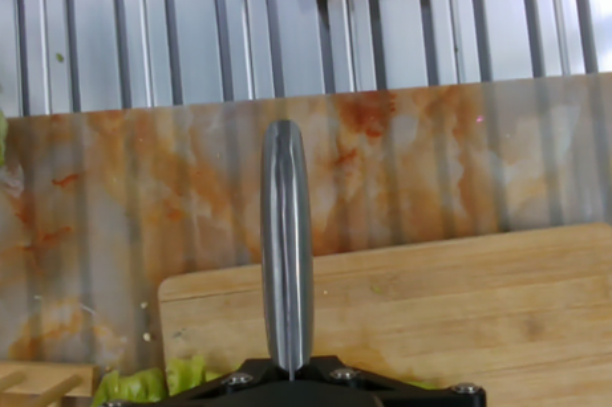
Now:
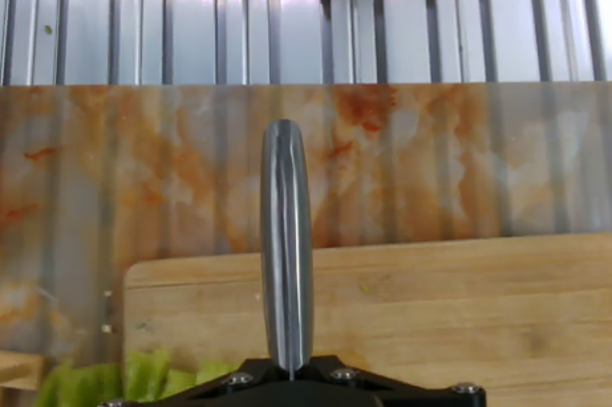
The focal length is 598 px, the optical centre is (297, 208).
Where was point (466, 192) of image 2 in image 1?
[466, 190]
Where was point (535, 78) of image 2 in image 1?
[528, 75]
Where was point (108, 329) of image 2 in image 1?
[148, 337]
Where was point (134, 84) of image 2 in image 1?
[147, 106]
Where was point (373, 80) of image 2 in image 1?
[373, 87]
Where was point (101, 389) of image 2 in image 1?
[147, 394]
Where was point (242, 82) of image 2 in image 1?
[248, 98]
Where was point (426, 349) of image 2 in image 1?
[434, 340]
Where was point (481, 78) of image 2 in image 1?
[476, 78]
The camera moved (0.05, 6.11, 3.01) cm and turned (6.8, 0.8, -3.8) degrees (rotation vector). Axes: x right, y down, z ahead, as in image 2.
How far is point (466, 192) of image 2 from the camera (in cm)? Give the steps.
Match in image 1: (466, 190)
Lens distortion: small
Corrected for the turn = (466, 190) rotated by (-6.8, -0.8, 3.8) degrees = (456, 272)
Disparity in y = 272 − 192 = 80 px
Pixels from centre = 272 − 208 = 64 px
Depth = (focal length × move down − pixels from centre × move ahead) ÷ disparity = (598 × 6.11 − 64 × 3.01) ÷ 80 = (3653.78 − 192.64) ÷ 80 = 3461.14 ÷ 80 = 43.3 cm
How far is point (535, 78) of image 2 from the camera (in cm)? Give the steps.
Match in image 1: (528, 75)
Lens distortion: small
Corrected for the turn = (528, 75) rotated by (-6.8, -0.8, 3.8) degrees = (520, 163)
Disparity in y = 163 − 78 = 85 px
Pixels from centre = 163 − 208 = -45 px
Depth = (focal length × move down − pixels from centre × move ahead) ÷ disparity = (598 × 6.11 − (-45) × 3.01) ÷ 85 = (3653.78 − (-135.45)) ÷ 85 = 3789.23 ÷ 85 = 44.6 cm
